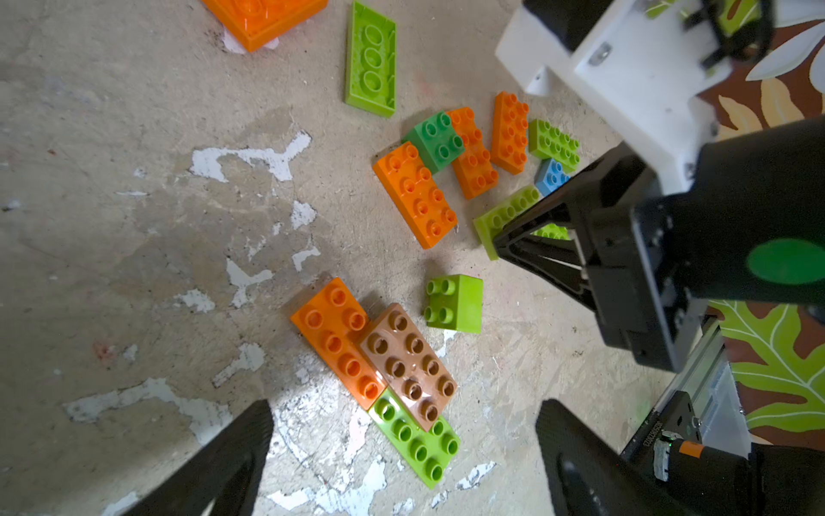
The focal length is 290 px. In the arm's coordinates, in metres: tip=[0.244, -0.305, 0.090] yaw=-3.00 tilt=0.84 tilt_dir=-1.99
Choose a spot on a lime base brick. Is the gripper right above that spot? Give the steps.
Lime base brick: pixel (421, 446)
Spot straight below the gripper: (343, 380)
Error right in the picture ≈ 0.047 m
Error up in the picture ≈ -0.038 m
Picture right, in the arm's axes = (cos(yaw), sin(yaw)) = (cos(-3.00), sin(-3.00)) = (-0.990, -0.141)
Picture up, in the arm's axes = (-sin(yaw), cos(yaw)) = (0.141, -0.990)
Move = error right × picture right + error up × picture up = 0.047 × (-0.990, -0.141) + (-0.038) × (0.141, -0.990) = (-0.052, 0.031) m
Goal = tip + move = (0.244, -0.305) + (-0.052, 0.031) = (0.192, -0.274) m
Distance to move = √((-0.052)² + 0.031²) = 0.061 m
Lined up (within 0.02 m)? 0.061 ≥ 0.02, so no
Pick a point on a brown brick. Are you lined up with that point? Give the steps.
Brown brick: pixel (408, 367)
Spot straight below the gripper: (343, 380)
Error right in the picture ≈ 0.034 m
Error up in the picture ≈ 0.005 m
Picture right, in the arm's axes = (cos(yaw), sin(yaw)) = (cos(-3.00), sin(-3.00)) = (-0.990, -0.141)
Picture up, in the arm's axes = (-sin(yaw), cos(yaw)) = (0.141, -0.990)
Move = error right × picture right + error up × picture up = 0.034 × (-0.990, -0.141) + 0.005 × (0.141, -0.990) = (-0.033, -0.010) m
Goal = tip + move = (0.244, -0.305) + (-0.033, -0.010) = (0.211, -0.315) m
Distance to move = √((-0.033)² + (-0.010)²) = 0.034 m
Lined up (within 0.02 m)? 0.034 ≥ 0.02, so no
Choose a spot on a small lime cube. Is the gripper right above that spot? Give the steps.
Small lime cube: pixel (456, 304)
Spot straight below the gripper: (343, 380)
Error right in the picture ≈ 0.059 m
Error up in the picture ≈ 0.038 m
Picture right, in the arm's axes = (cos(yaw), sin(yaw)) = (cos(-3.00), sin(-3.00)) = (-0.990, -0.141)
Picture up, in the arm's axes = (-sin(yaw), cos(yaw)) = (0.141, -0.990)
Move = error right × picture right + error up × picture up = 0.059 × (-0.990, -0.141) + 0.038 × (0.141, -0.990) = (-0.053, -0.046) m
Goal = tip + move = (0.244, -0.305) + (-0.053, -0.046) = (0.191, -0.351) m
Distance to move = √((-0.053)² + (-0.046)²) = 0.070 m
Lined up (within 0.02 m)? 0.070 ≥ 0.02, so no
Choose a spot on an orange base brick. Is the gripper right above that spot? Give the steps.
Orange base brick: pixel (332, 332)
Spot straight below the gripper: (343, 380)
Error right in the picture ≈ -0.009 m
Error up in the picture ≈ 0.023 m
Picture right, in the arm's axes = (cos(yaw), sin(yaw)) = (cos(-3.00), sin(-3.00)) = (-0.990, -0.141)
Picture up, in the arm's axes = (-sin(yaw), cos(yaw)) = (0.141, -0.990)
Move = error right × picture right + error up × picture up = -0.009 × (-0.990, -0.141) + 0.023 × (0.141, -0.990) = (0.012, -0.022) m
Goal = tip + move = (0.244, -0.305) + (0.012, -0.022) = (0.256, -0.327) m
Distance to move = √(0.012² + (-0.022)²) = 0.025 m
Lined up (within 0.02 m)? 0.025 ≥ 0.02, so no
